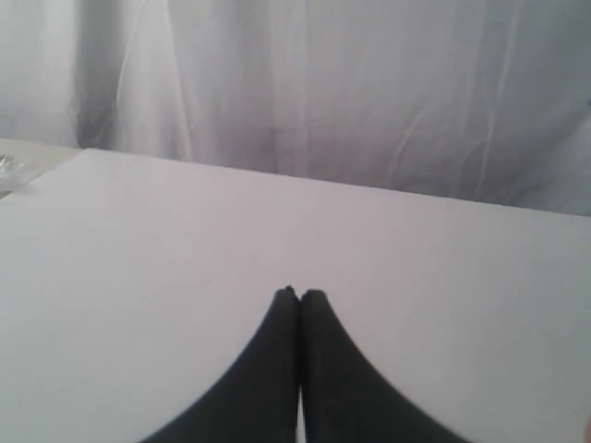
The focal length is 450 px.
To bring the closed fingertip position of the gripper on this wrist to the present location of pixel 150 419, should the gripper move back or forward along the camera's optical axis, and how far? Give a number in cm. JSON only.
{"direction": "forward", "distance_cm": 26.3}

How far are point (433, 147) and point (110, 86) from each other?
0.63 meters

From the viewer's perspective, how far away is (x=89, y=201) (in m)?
0.71

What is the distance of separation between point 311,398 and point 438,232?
609mm

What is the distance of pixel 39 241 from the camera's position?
0.61 meters

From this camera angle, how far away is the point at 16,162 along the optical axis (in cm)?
84.3

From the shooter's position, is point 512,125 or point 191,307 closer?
point 191,307

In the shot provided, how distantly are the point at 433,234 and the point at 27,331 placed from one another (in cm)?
50.5

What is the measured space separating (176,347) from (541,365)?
1.159ft

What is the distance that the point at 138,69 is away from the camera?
87.6 centimetres

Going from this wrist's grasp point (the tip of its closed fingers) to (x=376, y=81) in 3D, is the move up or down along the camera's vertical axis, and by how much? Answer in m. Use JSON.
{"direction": "up", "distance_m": 0.235}

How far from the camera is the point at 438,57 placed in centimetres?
72.8

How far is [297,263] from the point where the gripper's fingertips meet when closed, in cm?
46.1

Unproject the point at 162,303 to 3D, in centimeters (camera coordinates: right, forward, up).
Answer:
(-14.5, 50.7, -11.3)

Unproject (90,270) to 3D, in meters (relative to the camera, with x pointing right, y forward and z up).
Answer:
(-0.246, 0.554, -0.085)

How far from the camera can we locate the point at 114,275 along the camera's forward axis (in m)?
0.55

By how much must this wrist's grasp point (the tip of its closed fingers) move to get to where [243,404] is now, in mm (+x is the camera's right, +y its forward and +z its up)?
(-9, -51, 2)

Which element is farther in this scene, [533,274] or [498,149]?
[498,149]

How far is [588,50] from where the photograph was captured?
0.66 meters

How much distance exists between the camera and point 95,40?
0.87 meters

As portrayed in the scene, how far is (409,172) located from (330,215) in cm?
22.5

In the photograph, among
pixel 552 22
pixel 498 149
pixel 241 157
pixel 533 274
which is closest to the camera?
pixel 533 274

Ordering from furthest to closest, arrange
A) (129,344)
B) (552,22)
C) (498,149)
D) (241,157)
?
(241,157) → (498,149) → (552,22) → (129,344)

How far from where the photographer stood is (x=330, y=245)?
2.017ft

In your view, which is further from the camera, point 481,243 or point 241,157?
point 241,157

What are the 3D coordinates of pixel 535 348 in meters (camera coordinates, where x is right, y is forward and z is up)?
(0.241, 0.458, -0.147)

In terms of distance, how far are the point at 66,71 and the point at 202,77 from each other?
28.9 cm
